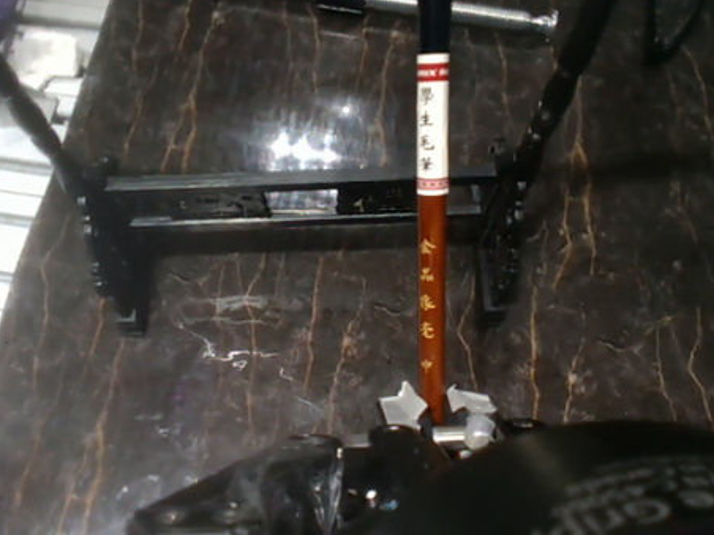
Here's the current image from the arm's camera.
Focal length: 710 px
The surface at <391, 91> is 0.000 m above the tabletop.
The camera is 0.466 m above the tabletop.
